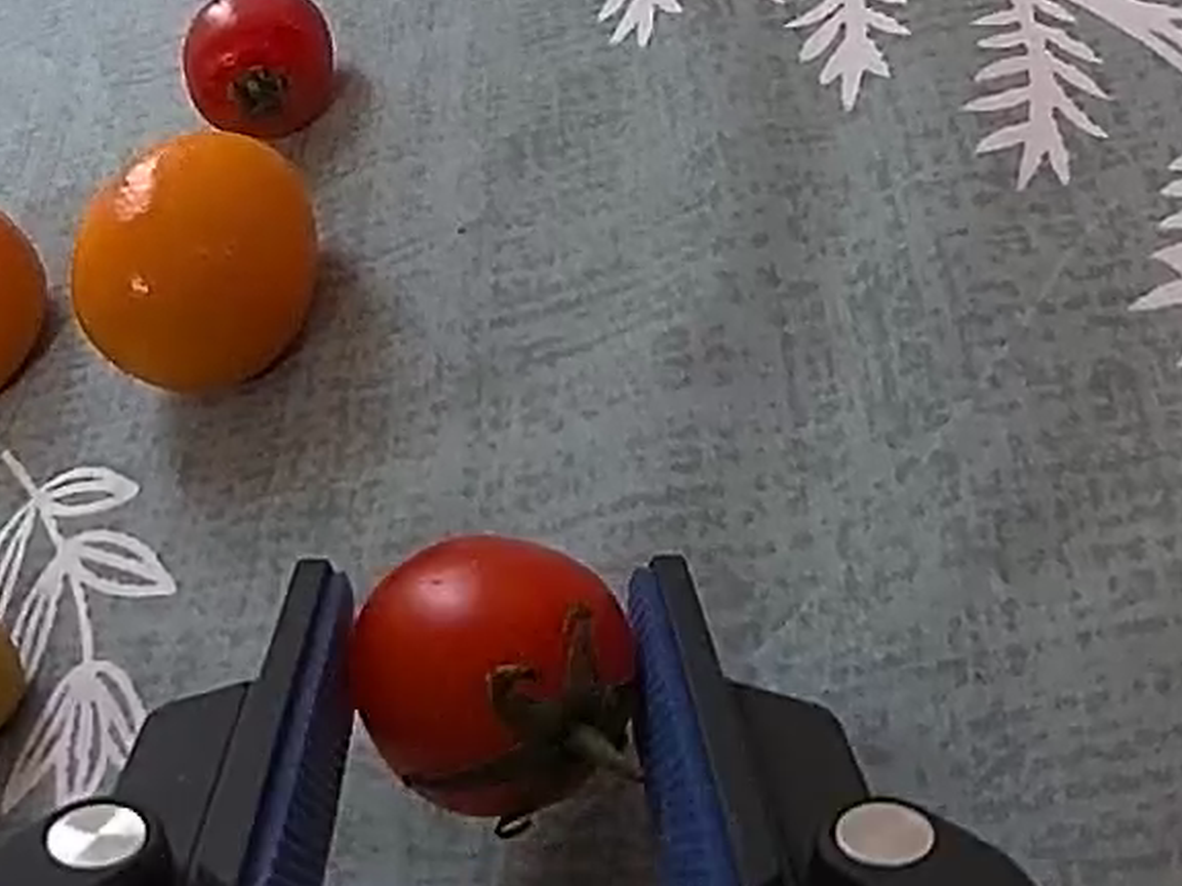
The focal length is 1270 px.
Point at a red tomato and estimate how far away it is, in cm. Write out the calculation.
Pixel: (491, 663)
Edge pixels: (370, 596), (612, 750)
Size in the image = √((612 − 370)² + (750 − 596)²) = 287 px
Physical size ≈ 2.6 cm
Distance from the camera = focal length × physical size ÷ size in the image = 1270 × 2.6 ÷ 287 = 11.5 cm
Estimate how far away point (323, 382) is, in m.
0.186
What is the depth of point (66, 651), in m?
0.171
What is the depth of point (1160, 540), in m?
0.118
